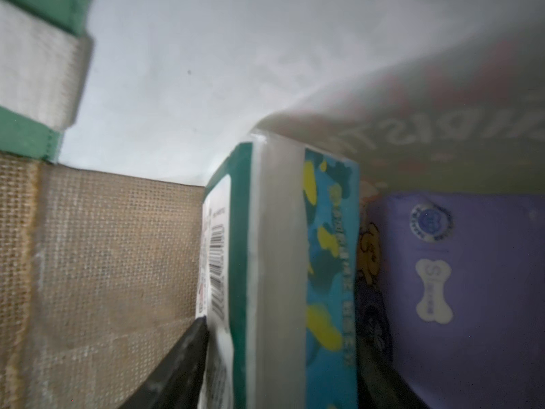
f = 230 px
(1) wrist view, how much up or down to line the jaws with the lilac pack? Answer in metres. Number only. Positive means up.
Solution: 0.027
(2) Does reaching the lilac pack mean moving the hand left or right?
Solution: right
